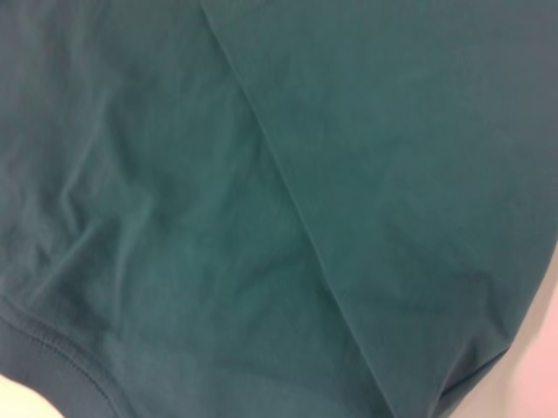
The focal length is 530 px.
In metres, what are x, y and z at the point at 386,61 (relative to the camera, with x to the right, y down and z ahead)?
(0.044, -0.064, 0.226)

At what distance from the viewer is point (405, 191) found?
0.22m

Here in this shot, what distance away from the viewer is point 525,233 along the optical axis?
20.6 centimetres

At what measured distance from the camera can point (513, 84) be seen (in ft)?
0.70

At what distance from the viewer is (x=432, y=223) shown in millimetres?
214

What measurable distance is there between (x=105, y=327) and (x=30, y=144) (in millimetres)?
96

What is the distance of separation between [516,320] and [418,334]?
0.122 ft

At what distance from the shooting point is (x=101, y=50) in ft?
0.83

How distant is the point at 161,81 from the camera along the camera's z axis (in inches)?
9.71

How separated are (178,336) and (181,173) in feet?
0.23

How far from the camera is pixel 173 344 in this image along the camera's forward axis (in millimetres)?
226

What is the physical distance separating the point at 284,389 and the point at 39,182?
14.8cm

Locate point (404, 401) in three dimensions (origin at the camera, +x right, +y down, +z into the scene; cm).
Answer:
(4.7, 7.4, 20.7)

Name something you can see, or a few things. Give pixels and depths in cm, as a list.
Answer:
- fold edge crossing diagonally [297, 207]: 22.6 cm

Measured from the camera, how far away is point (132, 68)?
249 mm
